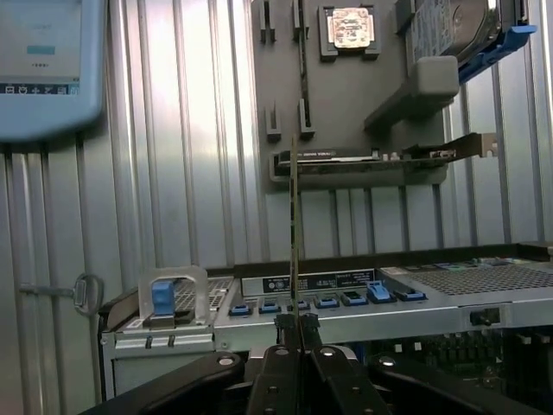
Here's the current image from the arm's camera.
Query: Looking at this photo, would you say the open computer case at column 389, row 319 is nearer to the camera than the grey moulded tray at column 346, row 104?
Result: yes
Query: Tell me: the spot at pixel column 475, row 116 or the spot at pixel column 40, row 94, which is nearer the camera?
Result: the spot at pixel column 40, row 94
Query: Estimate, in the real 3D scene, the distance from the ribbed metal table at column 200, row 173 to the grey moulded tray at column 346, row 104. Answer in cm.
Result: about 17.9 centimetres
